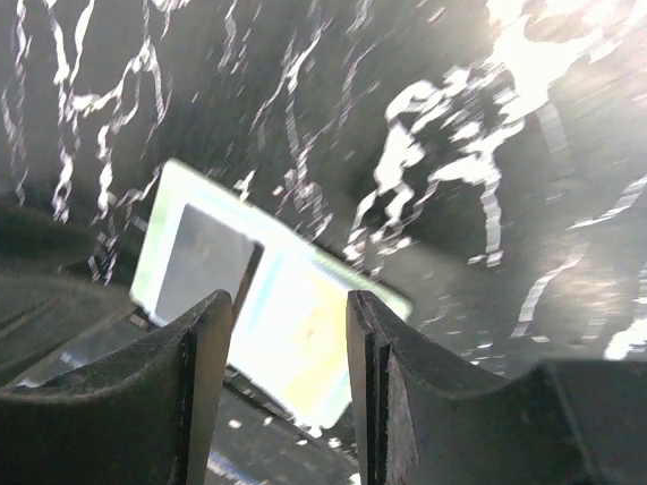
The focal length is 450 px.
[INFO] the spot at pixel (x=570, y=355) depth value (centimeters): 21.2
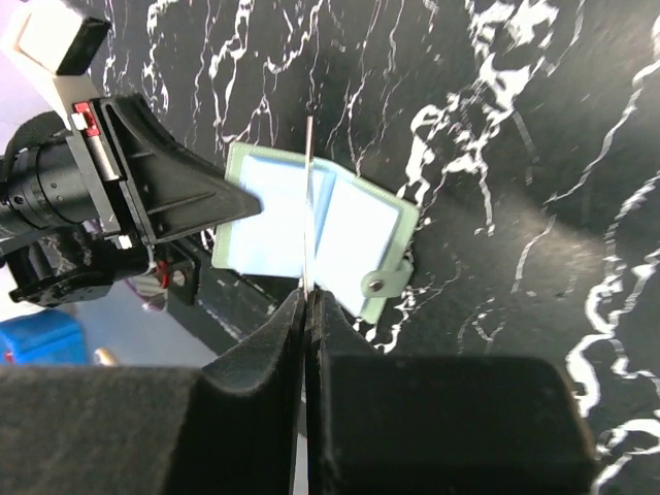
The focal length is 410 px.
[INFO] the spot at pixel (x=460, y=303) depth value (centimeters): 27.8
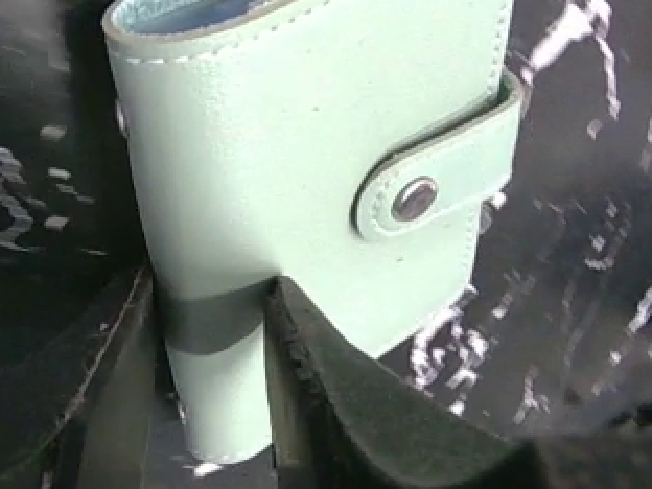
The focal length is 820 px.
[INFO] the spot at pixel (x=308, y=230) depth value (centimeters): 14.1
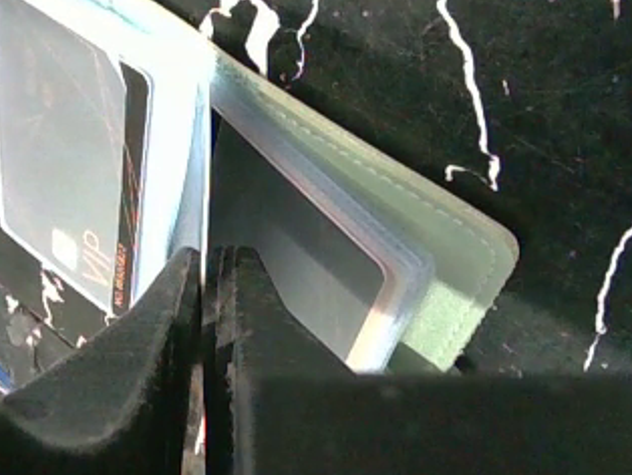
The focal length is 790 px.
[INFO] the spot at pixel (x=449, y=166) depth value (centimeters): 14.4
